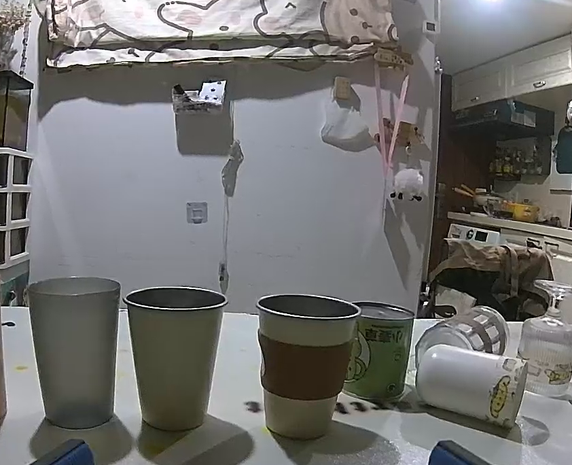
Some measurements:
### Which is nearer to us in this shot, the spot at (335, 251) or the spot at (136, 293)?
The spot at (136, 293), it seems.

### Camera distance of the spot at (218, 453), in feet?
The depth is 1.1 ft.

### What's the depth to the spot at (414, 156), in feet?
It's roughly 4.6 ft from the lens.

### Estimate the distance that separates the spot at (414, 156) and the spot at (136, 293). Report lengths in feet.
About 3.7 ft, straight-line.

### How far away does the spot at (143, 11) sit from the point where this was shot, in feet?
Estimated at 4.0 ft.

### Camera distance of the spot at (152, 170), in feet?
Approximately 4.3 ft.

